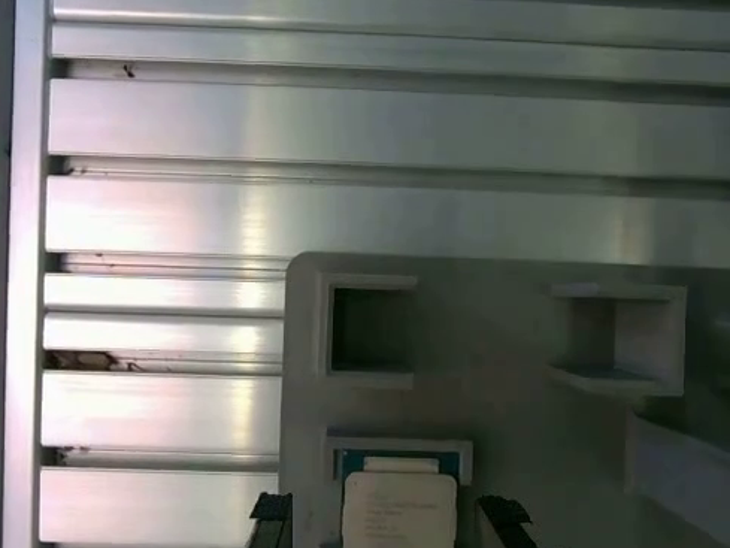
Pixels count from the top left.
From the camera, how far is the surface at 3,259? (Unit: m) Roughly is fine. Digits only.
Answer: 0.24
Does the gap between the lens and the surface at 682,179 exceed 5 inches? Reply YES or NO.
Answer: YES
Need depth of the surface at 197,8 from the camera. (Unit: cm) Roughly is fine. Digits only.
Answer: 24
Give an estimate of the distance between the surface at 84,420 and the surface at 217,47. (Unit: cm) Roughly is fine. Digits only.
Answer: 16
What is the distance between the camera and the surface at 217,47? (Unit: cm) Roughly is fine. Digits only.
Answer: 24
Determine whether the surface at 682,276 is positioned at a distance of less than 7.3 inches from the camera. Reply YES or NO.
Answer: NO
